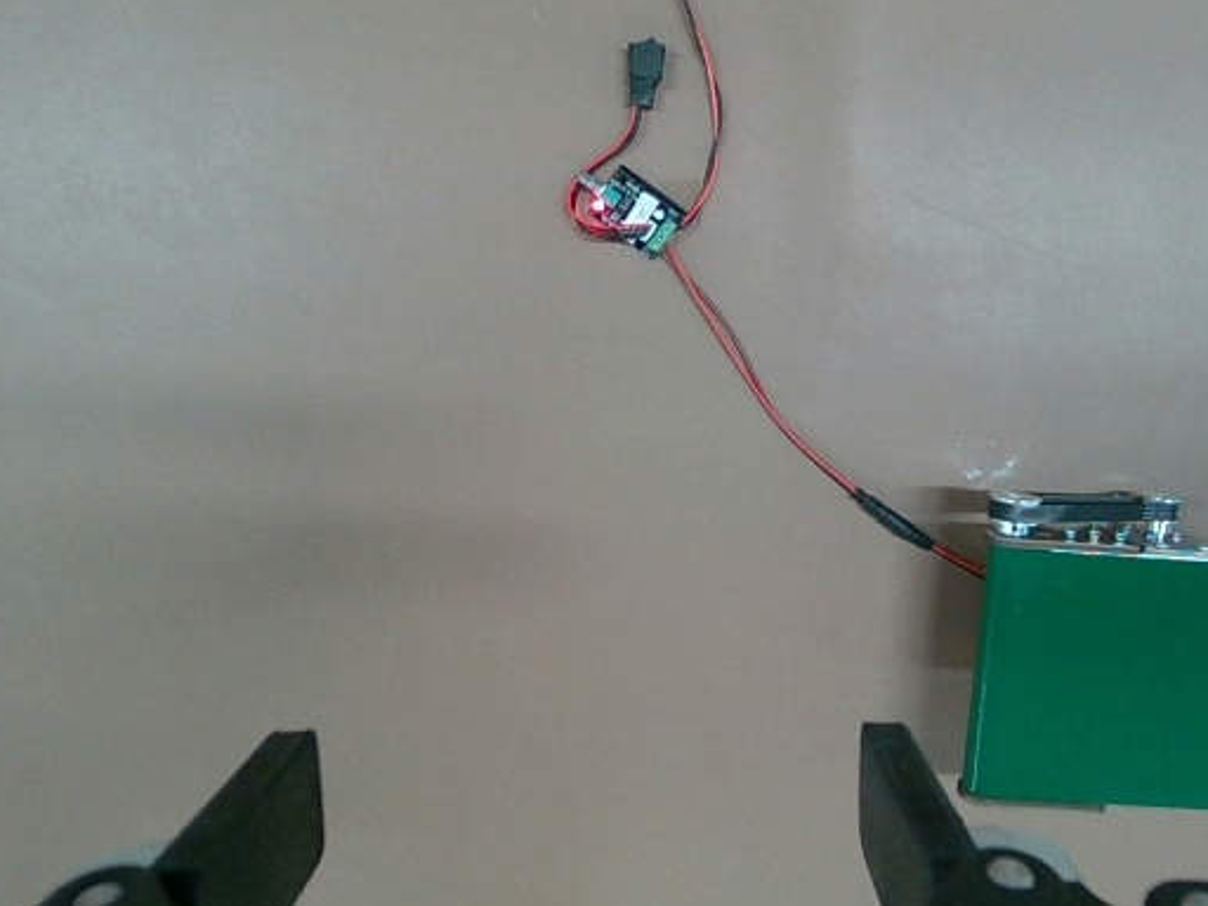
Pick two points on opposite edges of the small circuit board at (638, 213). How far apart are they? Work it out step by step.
Physical size: about 5.2 cm
Edges: (603, 184), (670, 240)
Size in pixels = sqrt((670 - 603)^2 + (240 - 184)^2) = 87 px
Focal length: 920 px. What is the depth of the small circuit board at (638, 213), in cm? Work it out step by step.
Distance from the camera = focal length * physical size / size in pixels = 920 * 5.2 / 87 = 55.0 cm
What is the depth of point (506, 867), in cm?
60.2
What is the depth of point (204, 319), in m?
0.558
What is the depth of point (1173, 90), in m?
0.545
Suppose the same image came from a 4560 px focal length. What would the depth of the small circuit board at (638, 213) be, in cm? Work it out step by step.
Distance from the camera = focal length * physical size / size in pixels = 4560 * 5.2 / 87 = 272.6 cm
